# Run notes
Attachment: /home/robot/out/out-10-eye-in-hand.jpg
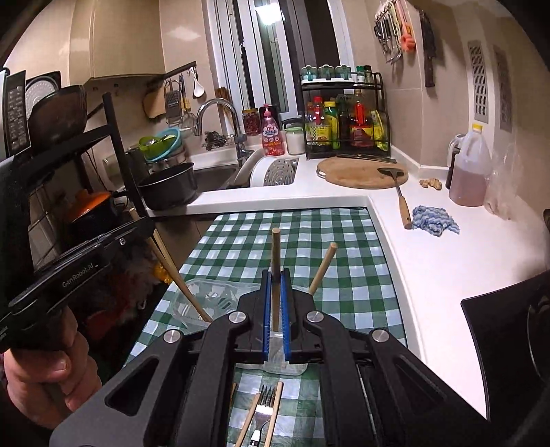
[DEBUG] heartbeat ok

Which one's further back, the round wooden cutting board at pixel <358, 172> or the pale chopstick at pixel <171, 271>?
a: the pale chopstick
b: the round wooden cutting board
b
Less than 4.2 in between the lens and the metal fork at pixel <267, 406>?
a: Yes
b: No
b
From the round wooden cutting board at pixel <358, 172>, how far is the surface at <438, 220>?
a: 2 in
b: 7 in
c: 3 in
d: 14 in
d
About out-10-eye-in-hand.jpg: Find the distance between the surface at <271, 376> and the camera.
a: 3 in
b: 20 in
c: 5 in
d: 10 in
d
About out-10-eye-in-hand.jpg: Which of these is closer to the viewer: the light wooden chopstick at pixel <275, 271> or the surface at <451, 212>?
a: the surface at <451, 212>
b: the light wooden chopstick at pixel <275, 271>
b
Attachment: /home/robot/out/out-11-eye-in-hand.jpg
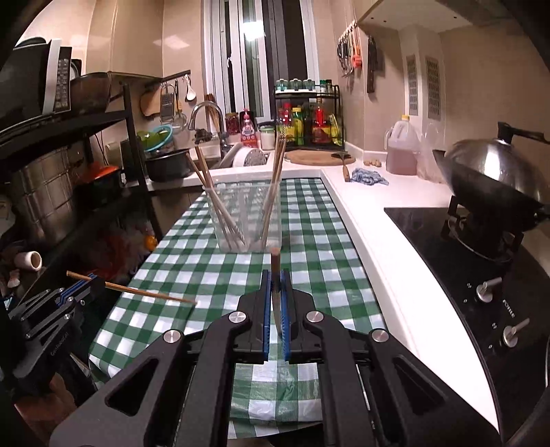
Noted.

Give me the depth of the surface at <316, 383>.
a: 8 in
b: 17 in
a
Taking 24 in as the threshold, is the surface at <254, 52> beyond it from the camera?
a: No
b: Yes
b
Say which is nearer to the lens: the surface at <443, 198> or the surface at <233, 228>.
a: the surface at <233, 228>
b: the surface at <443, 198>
a
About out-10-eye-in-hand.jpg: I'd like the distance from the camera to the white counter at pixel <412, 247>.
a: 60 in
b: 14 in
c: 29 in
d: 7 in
b
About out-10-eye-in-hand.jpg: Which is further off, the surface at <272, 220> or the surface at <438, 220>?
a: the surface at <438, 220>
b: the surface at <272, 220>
b
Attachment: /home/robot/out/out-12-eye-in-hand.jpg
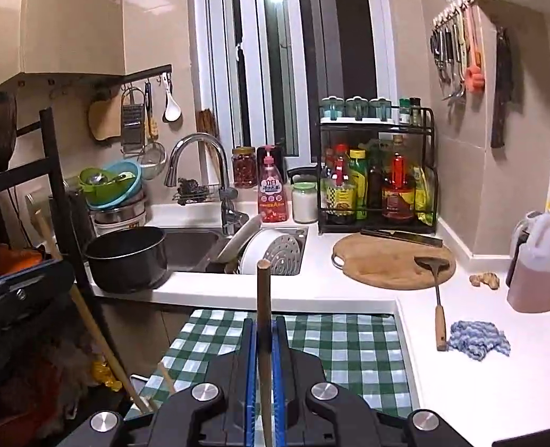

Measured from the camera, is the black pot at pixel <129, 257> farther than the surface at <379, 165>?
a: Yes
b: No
b
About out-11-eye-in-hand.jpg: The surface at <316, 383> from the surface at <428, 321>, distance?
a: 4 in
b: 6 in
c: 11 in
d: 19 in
b
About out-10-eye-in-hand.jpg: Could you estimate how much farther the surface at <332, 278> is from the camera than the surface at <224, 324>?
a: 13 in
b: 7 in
a
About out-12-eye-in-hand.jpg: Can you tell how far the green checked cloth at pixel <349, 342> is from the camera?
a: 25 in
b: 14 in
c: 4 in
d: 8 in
a
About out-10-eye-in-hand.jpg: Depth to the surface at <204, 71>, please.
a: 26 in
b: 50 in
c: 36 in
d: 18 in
c
